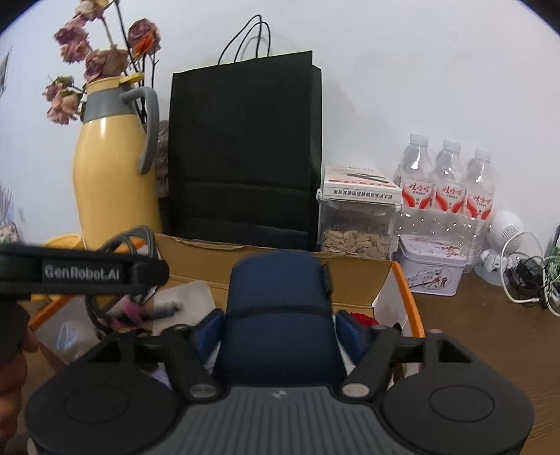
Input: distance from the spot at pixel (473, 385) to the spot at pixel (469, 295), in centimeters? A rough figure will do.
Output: Looks like 39 centimeters.
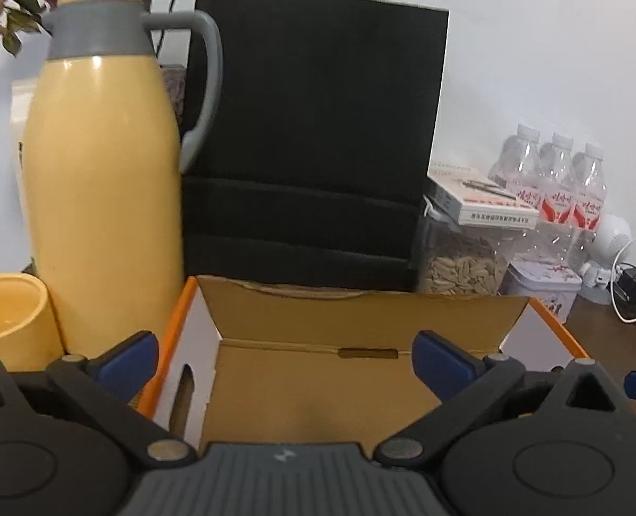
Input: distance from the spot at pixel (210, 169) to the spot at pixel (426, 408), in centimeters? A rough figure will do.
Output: Looks like 31 centimeters.
